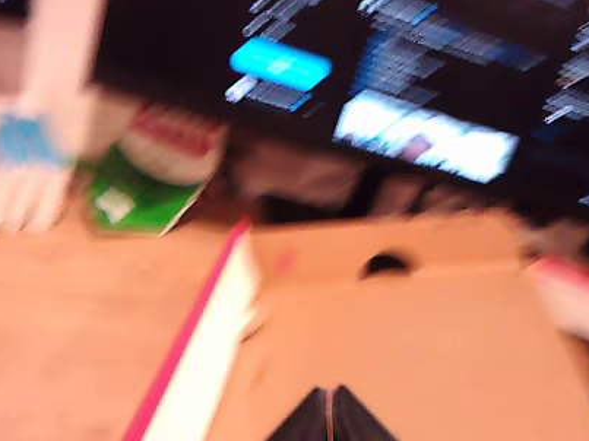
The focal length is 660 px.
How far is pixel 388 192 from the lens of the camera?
0.727 metres

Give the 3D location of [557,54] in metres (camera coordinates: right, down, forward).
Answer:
(0.208, -0.131, 0.530)

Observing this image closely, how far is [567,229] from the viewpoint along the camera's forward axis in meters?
0.748

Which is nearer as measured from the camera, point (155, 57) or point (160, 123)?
point (155, 57)

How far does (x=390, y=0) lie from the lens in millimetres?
492

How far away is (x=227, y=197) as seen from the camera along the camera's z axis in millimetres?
671

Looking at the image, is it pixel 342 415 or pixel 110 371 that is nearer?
pixel 342 415

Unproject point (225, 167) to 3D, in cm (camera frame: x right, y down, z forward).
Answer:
(-6.8, -5.3, 66.2)

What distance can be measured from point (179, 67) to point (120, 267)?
15.4cm

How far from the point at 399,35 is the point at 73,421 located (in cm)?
34.9

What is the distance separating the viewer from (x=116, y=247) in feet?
1.717

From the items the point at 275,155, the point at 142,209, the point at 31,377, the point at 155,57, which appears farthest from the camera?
the point at 275,155

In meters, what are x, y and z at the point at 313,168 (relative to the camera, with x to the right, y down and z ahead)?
(0.020, -0.054, 0.690)

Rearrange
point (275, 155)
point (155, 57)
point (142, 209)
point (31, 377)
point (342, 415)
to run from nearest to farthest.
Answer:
point (342, 415) → point (31, 377) → point (155, 57) → point (142, 209) → point (275, 155)

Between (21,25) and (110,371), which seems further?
(21,25)

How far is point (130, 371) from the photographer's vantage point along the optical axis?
405 millimetres

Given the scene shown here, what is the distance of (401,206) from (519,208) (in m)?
0.178

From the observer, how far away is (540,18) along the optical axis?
20.33 inches

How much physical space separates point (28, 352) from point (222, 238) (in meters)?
0.230

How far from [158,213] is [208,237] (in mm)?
48

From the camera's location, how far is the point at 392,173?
1.789ft

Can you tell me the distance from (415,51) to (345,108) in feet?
0.220

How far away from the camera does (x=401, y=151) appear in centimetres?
53.8
